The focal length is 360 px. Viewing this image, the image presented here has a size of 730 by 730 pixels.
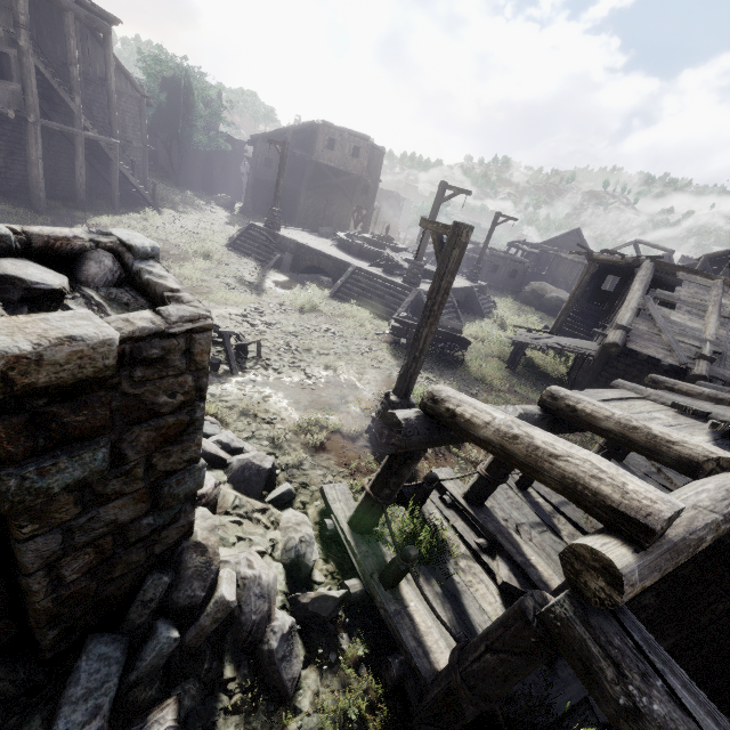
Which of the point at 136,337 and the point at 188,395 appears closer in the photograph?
the point at 136,337

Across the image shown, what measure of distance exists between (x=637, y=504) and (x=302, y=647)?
3.77 meters

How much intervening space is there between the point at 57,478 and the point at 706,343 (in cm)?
1714

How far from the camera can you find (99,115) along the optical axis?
2172 cm

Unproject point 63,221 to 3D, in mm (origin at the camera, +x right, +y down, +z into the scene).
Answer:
(-14762, -7004, 17859)

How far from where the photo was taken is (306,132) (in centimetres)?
3734

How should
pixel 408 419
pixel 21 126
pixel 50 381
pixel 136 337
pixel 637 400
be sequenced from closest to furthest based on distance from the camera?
1. pixel 50 381
2. pixel 136 337
3. pixel 408 419
4. pixel 637 400
5. pixel 21 126

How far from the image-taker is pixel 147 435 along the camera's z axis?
109 inches

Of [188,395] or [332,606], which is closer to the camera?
[188,395]

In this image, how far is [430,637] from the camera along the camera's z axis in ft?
13.8

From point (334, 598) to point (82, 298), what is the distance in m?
4.07

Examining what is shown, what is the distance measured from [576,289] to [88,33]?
29082mm

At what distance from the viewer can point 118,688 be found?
3064mm

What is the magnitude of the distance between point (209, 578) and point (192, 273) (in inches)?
545

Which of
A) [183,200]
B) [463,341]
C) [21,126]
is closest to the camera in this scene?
[463,341]

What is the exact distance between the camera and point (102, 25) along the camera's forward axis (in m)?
18.1

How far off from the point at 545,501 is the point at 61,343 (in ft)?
26.9

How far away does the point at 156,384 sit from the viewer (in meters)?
2.64

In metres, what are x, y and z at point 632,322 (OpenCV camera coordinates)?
(9.93, -1.59, 13.55)

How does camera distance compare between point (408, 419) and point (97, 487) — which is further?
point (408, 419)

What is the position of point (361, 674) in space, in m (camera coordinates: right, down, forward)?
(-0.04, 3.47, 4.09)

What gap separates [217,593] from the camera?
363cm

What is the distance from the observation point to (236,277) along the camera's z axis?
649 inches
